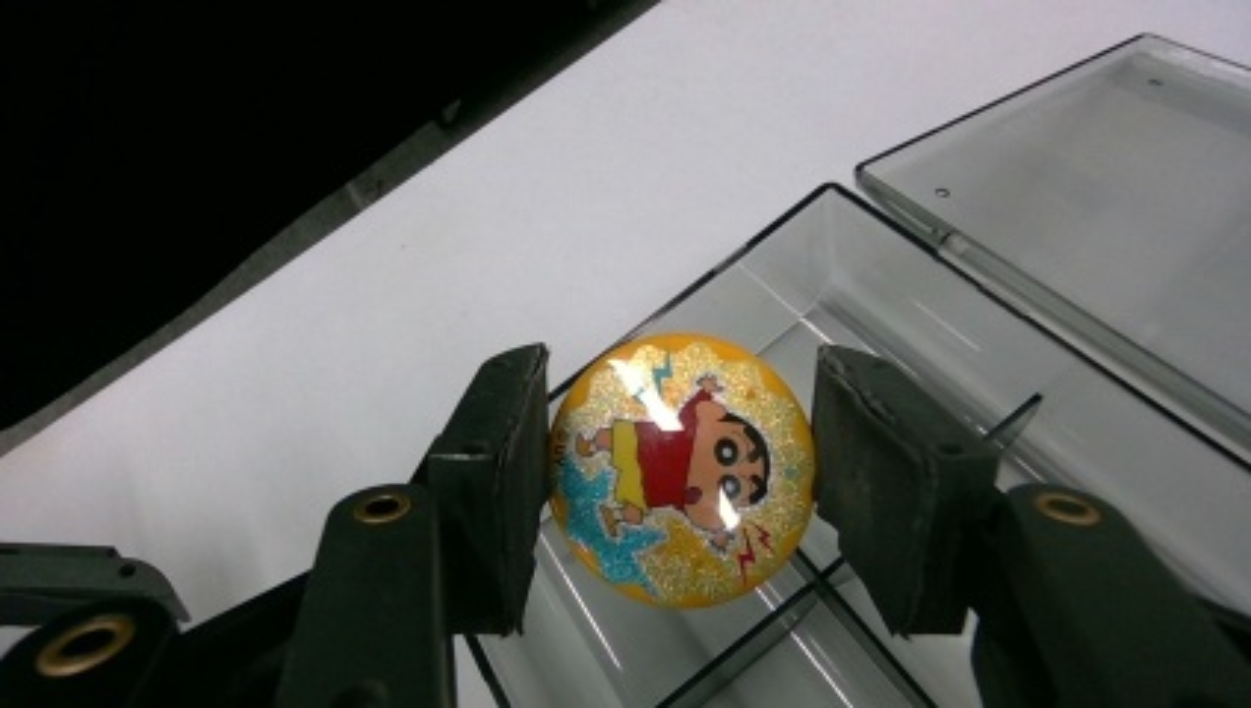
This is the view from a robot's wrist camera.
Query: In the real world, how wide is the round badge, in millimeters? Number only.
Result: 37
